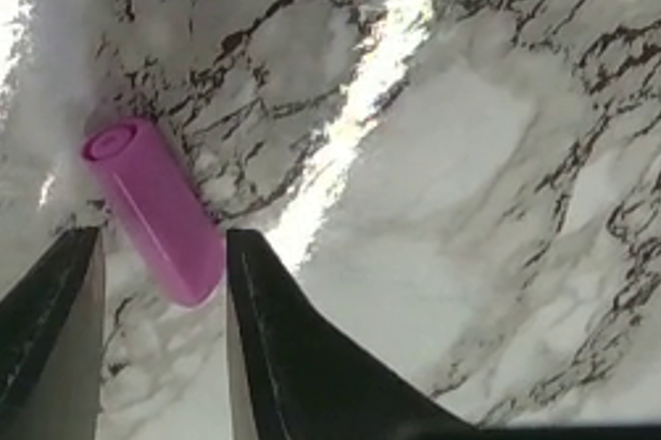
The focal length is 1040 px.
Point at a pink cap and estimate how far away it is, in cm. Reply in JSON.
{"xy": [140, 180], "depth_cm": 15.7}
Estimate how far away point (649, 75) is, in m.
0.16
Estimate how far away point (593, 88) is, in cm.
15.8
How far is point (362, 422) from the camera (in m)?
0.08
